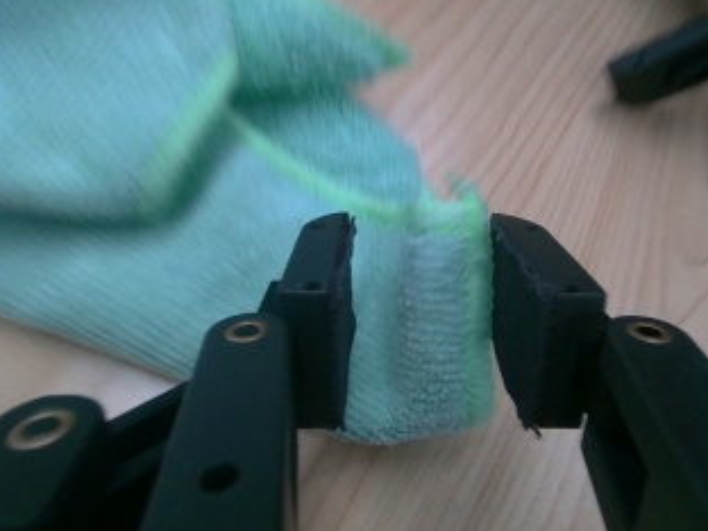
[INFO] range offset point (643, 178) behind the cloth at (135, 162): 5.0 centimeters
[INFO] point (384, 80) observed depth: 17.2 centimeters
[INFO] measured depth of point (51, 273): 11.2 centimeters
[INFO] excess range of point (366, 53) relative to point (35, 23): 3.5 centimeters
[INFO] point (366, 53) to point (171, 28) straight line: 5.8 centimeters
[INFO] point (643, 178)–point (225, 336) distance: 16.0 centimeters
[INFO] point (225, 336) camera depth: 7.3 centimeters
